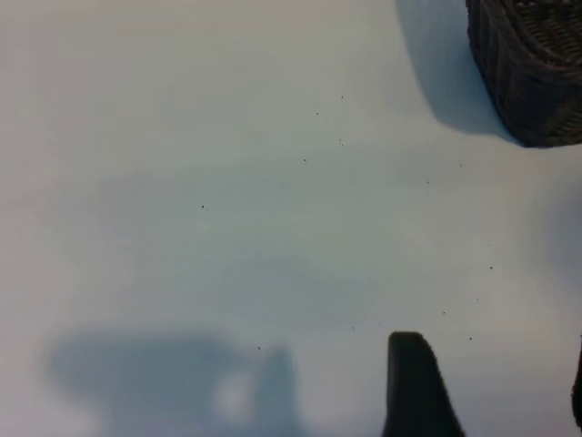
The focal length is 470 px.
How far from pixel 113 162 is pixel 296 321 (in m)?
0.228

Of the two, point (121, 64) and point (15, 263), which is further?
point (121, 64)

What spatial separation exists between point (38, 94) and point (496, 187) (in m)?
0.457

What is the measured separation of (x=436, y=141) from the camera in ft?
1.481

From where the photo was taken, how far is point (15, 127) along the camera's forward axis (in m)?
0.461

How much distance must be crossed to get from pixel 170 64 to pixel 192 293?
260 millimetres

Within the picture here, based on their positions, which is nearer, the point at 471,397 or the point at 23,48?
the point at 471,397

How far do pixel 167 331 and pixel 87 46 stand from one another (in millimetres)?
337

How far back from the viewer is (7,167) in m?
0.438

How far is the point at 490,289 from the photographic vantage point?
379 millimetres

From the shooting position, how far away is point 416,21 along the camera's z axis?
534mm

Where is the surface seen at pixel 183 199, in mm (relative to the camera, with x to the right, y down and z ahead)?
(-102, -6, 421)

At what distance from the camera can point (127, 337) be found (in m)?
0.360

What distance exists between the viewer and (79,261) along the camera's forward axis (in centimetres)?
39.1

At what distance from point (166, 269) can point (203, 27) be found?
29.1cm

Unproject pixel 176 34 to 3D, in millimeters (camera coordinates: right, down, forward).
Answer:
(-134, -192, 527)

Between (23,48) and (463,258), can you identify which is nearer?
(463,258)

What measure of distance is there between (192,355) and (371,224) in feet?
0.593

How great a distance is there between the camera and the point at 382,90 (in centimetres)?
48.4

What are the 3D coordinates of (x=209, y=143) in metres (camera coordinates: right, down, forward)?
(-0.084, -0.061, 0.452)

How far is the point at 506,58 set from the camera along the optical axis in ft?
1.297
